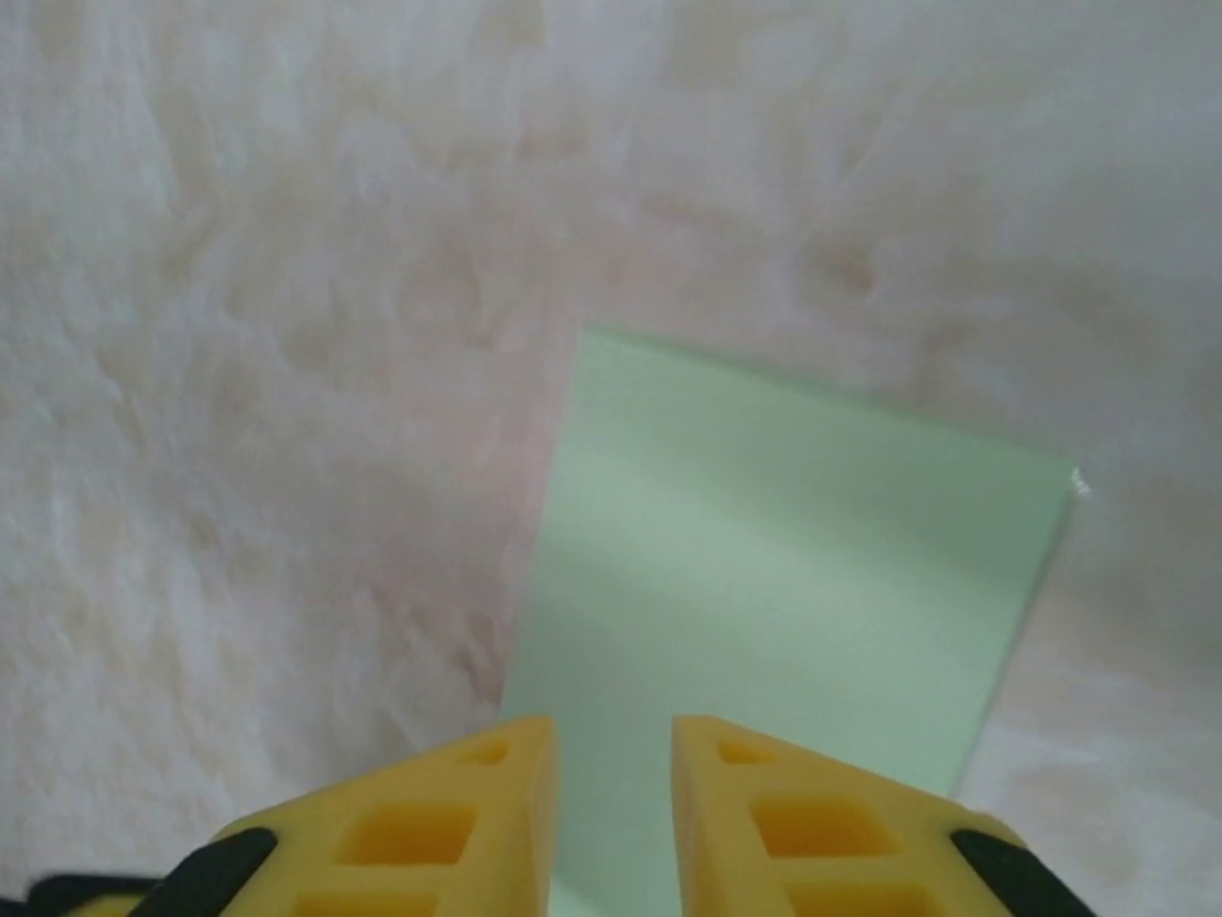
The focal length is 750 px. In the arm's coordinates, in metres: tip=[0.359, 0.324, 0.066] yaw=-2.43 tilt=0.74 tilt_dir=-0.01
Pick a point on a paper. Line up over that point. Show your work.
Paper: at (802, 574)
Where the gripper would land: (777, 661)
Gap right in the image ≈ 0.005 m
Gap up in the image ≈ 0.017 m
Image right, in the arm's axes = (cos(yaw), sin(yaw)) = (cos(-2.43), sin(-2.43)) = (-0.757, -0.653)
Image up, in the arm's axes = (-sin(yaw), cos(yaw)) = (0.653, -0.757)
Move = gap right × image right + gap up × image up = 0.005 × (-0.757, -0.653) + 0.017 × (0.653, -0.757) = (0.007, -0.016) m
Target = tip + move = (0.359, 0.324) + (0.007, -0.016) = (0.366, 0.308) m
Length of the move = √(0.007² + (-0.016)²) = 0.017 m
Lined up already (within 0.02 m)? 0.017 < 0.02, so yes
